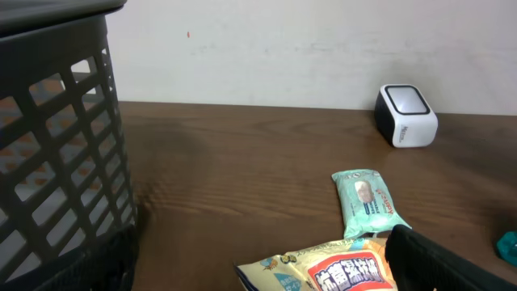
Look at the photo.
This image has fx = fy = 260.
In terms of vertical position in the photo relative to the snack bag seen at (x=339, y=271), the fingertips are further up.
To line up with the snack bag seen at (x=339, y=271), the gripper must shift right.
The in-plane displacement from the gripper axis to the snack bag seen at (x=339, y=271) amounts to 3.2 inches to the right and 6.3 inches down.
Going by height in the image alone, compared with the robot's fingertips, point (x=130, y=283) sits lower.
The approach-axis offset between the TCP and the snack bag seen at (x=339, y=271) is 4.5 inches.
